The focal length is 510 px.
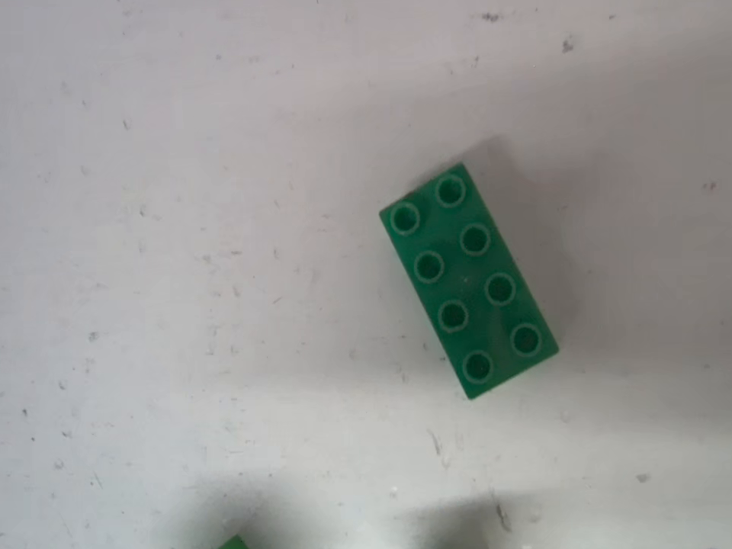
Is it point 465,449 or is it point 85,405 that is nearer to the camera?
point 465,449

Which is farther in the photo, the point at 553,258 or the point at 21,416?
the point at 21,416

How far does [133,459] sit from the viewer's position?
0.208 metres

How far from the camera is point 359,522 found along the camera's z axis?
0.181m

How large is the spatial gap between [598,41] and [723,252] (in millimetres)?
78

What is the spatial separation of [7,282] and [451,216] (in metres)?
0.186

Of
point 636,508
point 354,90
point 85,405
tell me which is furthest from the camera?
point 85,405

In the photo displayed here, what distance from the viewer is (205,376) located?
0.202 metres

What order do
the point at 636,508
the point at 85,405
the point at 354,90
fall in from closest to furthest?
the point at 636,508
the point at 354,90
the point at 85,405

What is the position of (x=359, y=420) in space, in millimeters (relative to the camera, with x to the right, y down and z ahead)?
(-1, 49, 184)

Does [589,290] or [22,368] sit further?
[22,368]

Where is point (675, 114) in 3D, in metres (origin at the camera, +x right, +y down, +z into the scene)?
(0.104, -0.050, 0.161)

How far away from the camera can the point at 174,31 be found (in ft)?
0.715

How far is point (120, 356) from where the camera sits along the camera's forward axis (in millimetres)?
213

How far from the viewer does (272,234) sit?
19.9cm

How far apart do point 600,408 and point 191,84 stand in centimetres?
18.9

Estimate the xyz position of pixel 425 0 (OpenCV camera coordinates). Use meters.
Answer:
(0.023, -0.093, 0.189)

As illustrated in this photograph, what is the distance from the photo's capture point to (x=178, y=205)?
21.1cm

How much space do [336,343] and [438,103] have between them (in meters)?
0.088

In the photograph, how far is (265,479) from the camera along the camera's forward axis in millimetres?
192

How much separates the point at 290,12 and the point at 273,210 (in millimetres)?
71

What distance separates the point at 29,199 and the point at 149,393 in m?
0.092

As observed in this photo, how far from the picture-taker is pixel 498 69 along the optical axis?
7.05 inches
